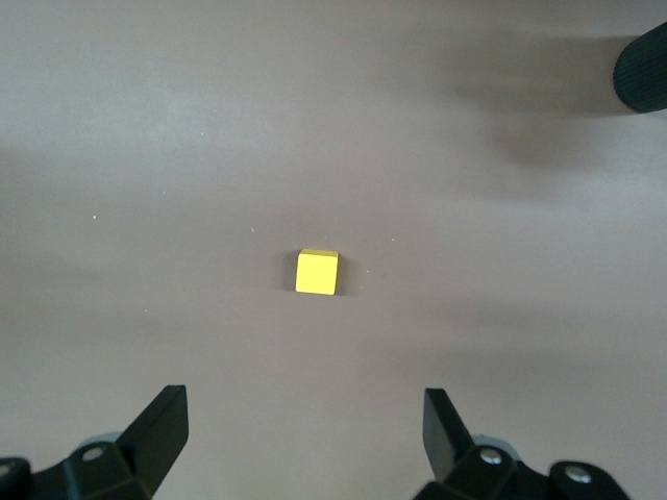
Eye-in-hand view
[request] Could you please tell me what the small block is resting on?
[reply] The small block is resting on a plain grey surface.
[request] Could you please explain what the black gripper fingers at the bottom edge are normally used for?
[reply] They are normally used for grasping and holding objects.
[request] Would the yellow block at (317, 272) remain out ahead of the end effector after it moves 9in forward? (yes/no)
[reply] yes
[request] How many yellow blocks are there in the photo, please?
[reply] Just one
